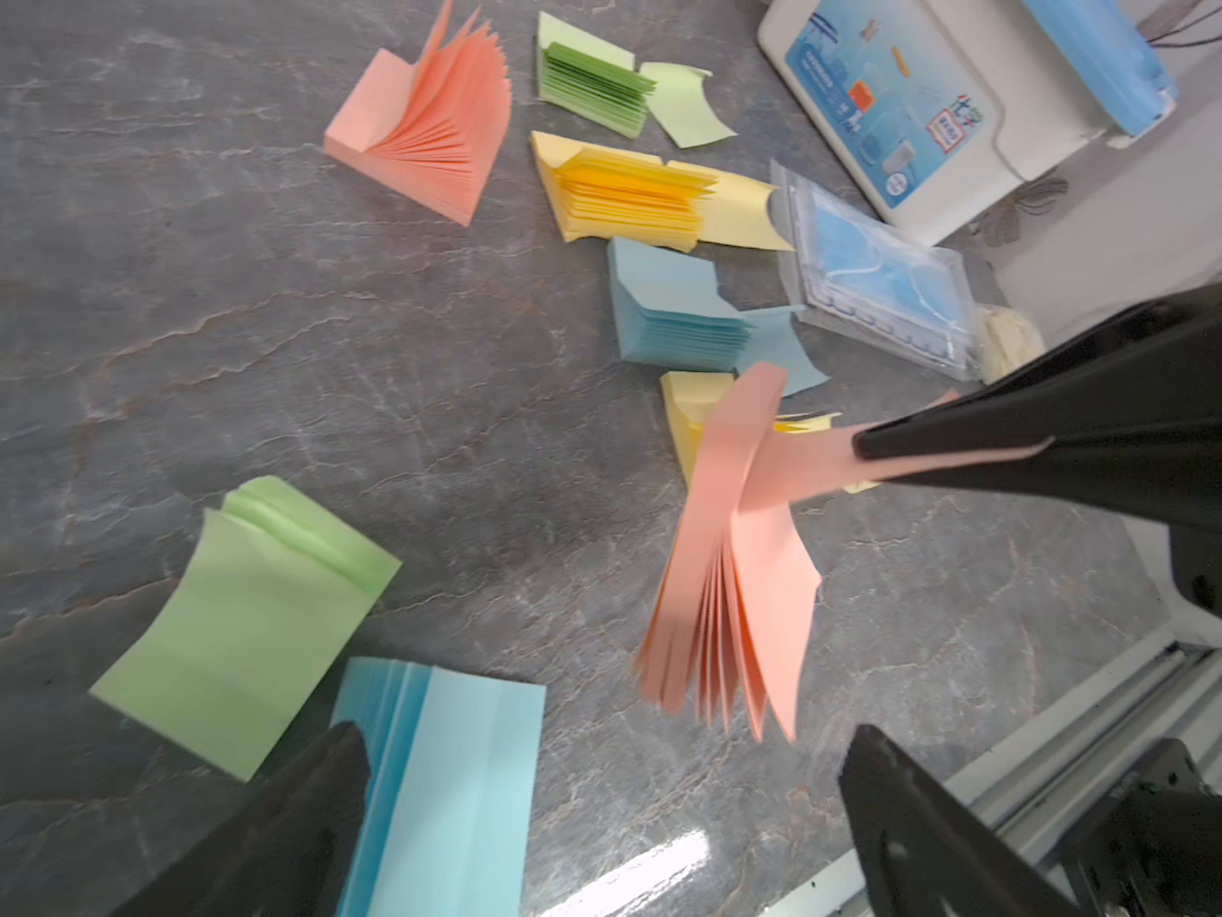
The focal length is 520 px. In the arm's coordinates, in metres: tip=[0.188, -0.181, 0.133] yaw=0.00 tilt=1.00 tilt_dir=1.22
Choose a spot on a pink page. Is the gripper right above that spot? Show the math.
Pink page: pixel (802, 468)
Spot straight below the gripper: (458, 739)
Offset right in the image ~ 0.049 m
Offset up in the image ~ 0.057 m
Image right, in the arm's axes = (cos(yaw), sin(yaw)) = (cos(0.00), sin(0.00)) = (1.000, 0.000)
Image up, in the arm's axes = (-sin(yaw), cos(yaw)) = (0.000, 1.000)
Move = offset right * image right + offset up * image up = 0.049 * (1.000, 0.000) + 0.057 * (0.000, 1.000) = (0.049, 0.057) m
Goal = tip + move = (0.188, -0.181) + (0.049, 0.057) = (0.237, -0.124) m
Distance to move = sqrt(0.049**2 + 0.057**2) = 0.075 m
Lined up (within 0.02 m)? 0.075 >= 0.02, so no
